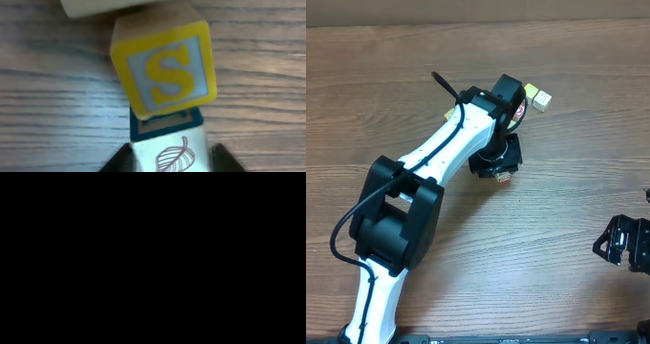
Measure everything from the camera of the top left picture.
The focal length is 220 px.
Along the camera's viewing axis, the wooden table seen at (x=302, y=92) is 4.6 inches out.
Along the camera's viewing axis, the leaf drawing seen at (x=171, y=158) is 3.5 inches out.
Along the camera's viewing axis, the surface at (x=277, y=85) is 4.4 inches out.
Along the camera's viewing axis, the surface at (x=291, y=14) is 3.6 inches out.
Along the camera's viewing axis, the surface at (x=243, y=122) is 4.9 inches out.
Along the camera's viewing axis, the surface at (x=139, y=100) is 2.8 inches out.
